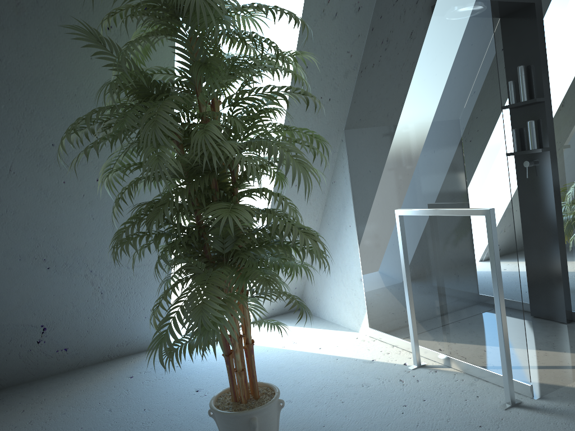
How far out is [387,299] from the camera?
305cm

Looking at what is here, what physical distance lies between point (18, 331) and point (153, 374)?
0.85 m

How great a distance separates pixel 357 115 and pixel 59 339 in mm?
2371

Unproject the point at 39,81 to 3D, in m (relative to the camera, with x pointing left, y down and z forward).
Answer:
(1.11, -0.60, 2.22)

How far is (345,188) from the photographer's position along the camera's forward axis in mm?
3282

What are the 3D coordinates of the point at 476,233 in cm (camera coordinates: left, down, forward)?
(-88, 9, 233)

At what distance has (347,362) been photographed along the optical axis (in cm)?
289

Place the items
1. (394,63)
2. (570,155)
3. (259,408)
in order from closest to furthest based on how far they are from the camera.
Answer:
(259,408)
(394,63)
(570,155)

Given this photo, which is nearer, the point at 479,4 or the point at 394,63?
the point at 479,4

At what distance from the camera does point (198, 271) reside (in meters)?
1.87

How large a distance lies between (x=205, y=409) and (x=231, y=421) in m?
0.70

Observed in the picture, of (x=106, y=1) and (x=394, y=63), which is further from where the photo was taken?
(x=394, y=63)

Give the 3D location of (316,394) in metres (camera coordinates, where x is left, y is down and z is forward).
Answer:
(-0.15, 0.91, 2.53)

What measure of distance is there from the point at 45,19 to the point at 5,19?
148 millimetres

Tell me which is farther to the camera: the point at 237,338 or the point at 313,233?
the point at 237,338

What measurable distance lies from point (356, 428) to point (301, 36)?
1.95 meters

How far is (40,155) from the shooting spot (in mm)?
2428

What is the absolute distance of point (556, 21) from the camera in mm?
2865

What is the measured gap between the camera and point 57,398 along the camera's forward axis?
2.96 meters

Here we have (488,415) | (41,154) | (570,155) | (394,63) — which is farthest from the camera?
(570,155)

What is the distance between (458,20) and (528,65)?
1.03 m

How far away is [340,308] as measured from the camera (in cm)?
358

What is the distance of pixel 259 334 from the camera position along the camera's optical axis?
3.67 meters
